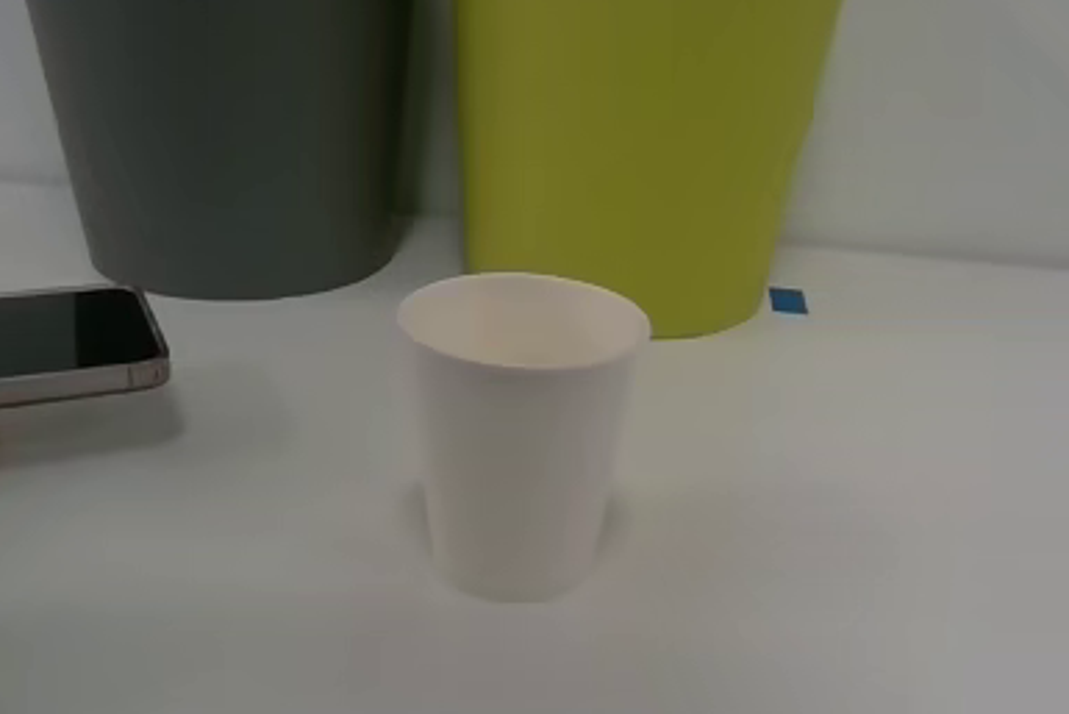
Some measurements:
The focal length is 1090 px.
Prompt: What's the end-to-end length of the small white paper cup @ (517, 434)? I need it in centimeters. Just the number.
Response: 10.1

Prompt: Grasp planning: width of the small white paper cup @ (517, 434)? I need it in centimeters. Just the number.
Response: 5.7

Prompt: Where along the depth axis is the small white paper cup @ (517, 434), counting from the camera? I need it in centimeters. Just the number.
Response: 29.1

